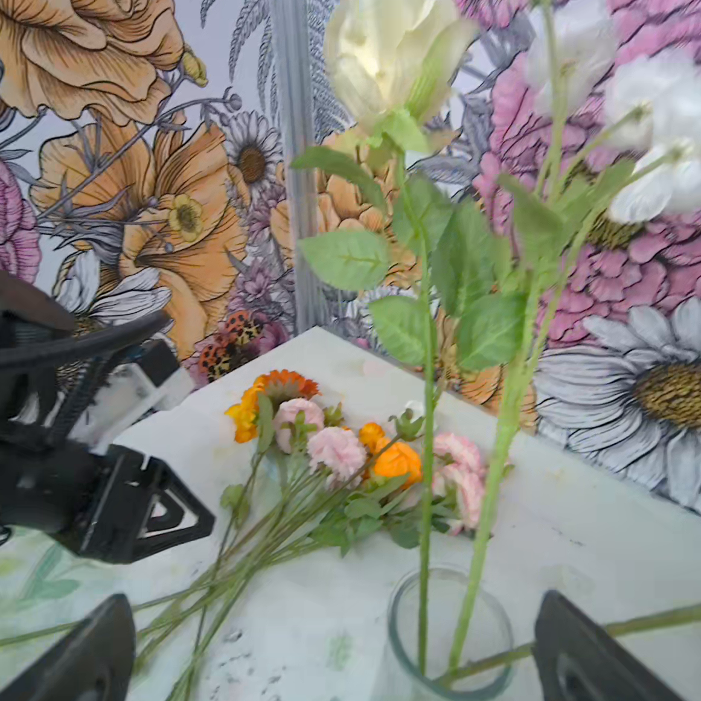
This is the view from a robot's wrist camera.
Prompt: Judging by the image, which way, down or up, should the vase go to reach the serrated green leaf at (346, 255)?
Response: up

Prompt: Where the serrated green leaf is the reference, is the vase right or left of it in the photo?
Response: right

